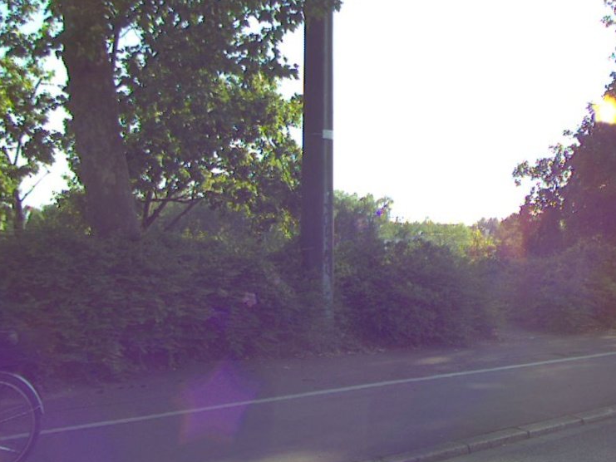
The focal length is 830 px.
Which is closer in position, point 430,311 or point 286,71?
point 286,71

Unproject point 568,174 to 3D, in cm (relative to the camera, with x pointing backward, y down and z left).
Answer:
(-2650, -176, -831)

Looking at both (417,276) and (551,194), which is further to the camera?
(551,194)

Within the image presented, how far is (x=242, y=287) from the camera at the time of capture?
9.68 metres

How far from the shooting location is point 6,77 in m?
18.0

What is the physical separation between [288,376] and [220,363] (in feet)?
3.23

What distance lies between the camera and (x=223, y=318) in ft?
31.4

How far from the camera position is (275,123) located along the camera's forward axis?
18.1 m

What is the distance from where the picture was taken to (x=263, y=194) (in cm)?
1538

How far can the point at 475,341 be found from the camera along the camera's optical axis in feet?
40.6

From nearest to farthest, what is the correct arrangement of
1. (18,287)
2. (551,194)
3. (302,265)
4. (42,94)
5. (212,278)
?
(18,287) < (212,278) < (42,94) < (302,265) < (551,194)

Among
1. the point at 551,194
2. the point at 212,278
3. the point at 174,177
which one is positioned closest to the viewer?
the point at 212,278

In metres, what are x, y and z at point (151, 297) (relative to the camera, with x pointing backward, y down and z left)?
(-8.91, 0.69, 1.69)

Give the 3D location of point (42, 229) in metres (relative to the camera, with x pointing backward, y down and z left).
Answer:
(-8.83, -0.01, 2.84)

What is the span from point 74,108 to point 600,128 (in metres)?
22.1

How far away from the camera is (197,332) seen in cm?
927

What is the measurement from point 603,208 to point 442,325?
17.5m

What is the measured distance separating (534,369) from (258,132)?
926 cm

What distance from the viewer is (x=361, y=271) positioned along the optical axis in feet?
41.1

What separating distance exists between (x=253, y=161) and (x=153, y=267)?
9.66 meters

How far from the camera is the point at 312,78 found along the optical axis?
11.3 m

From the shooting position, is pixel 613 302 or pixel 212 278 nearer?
pixel 212 278

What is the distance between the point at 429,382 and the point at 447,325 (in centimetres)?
378
